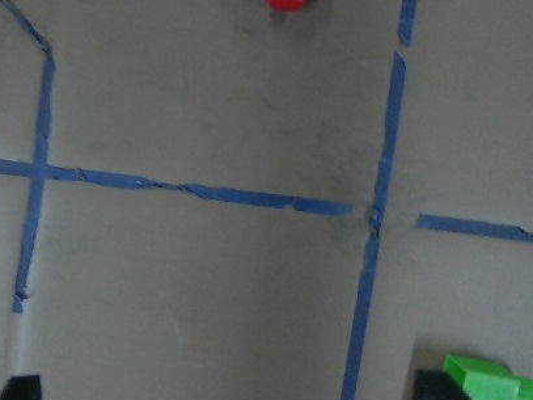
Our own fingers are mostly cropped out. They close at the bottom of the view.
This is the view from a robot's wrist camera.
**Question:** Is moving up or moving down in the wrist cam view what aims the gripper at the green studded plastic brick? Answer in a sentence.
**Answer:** For pointing at the green studded plastic brick, the required shift in the wrist image is down.

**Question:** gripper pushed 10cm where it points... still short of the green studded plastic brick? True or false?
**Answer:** True

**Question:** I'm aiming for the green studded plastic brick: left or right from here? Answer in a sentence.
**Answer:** Measured against the claw, the green studded plastic brick lies right.

